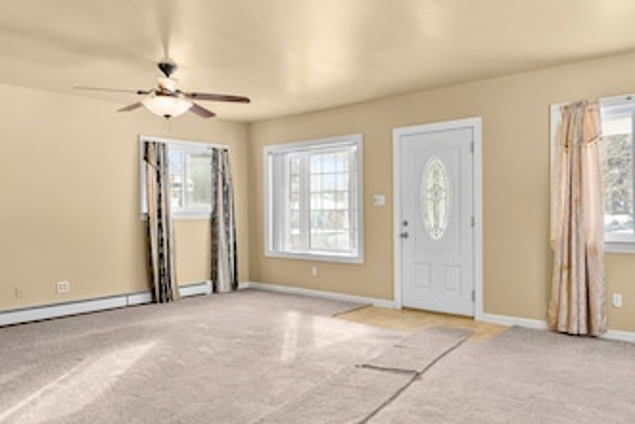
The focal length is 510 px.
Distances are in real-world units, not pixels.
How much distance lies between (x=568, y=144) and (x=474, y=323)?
201cm

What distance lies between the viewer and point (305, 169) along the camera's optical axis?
24.2 ft

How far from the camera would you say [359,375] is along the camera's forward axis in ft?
12.0

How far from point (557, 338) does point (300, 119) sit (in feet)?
14.1

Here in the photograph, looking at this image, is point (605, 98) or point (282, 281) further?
point (282, 281)

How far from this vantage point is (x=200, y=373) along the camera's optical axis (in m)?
3.83

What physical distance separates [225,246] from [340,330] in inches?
111

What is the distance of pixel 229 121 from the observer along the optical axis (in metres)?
7.52

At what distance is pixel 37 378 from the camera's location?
380 cm

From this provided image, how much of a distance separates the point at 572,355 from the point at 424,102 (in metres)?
3.10

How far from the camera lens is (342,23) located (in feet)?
12.0

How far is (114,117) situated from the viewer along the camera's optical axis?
630 cm

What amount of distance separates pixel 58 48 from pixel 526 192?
14.5 feet

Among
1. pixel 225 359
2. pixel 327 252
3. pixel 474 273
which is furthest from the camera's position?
pixel 327 252

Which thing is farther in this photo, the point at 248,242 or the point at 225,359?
the point at 248,242

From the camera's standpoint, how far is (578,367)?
371cm

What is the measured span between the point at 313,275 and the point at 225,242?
1.36 m

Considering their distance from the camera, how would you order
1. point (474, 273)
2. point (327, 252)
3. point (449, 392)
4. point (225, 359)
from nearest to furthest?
1. point (449, 392)
2. point (225, 359)
3. point (474, 273)
4. point (327, 252)

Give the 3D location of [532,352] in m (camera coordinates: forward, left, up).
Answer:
(4.12, -1.78, -1.16)

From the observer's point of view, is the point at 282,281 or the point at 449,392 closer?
the point at 449,392

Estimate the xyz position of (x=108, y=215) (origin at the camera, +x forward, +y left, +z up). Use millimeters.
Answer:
(6281, 2505, -45)

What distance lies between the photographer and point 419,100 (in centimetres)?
582

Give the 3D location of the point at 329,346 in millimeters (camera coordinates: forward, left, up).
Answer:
(4503, -113, -1184)
